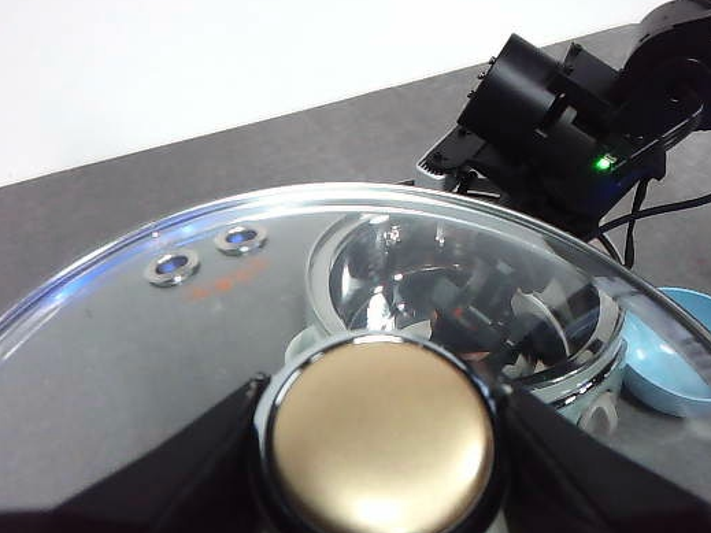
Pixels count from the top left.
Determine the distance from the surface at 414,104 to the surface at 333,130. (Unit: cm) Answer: 13.7 cm.
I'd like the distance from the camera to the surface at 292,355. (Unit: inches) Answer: 7.0 in.
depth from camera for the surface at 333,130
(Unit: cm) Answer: 88.5 cm.
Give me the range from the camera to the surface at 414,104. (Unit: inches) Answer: 36.6 in.
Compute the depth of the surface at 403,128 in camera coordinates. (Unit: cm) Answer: 88.1 cm.
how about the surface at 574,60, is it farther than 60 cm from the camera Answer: No.
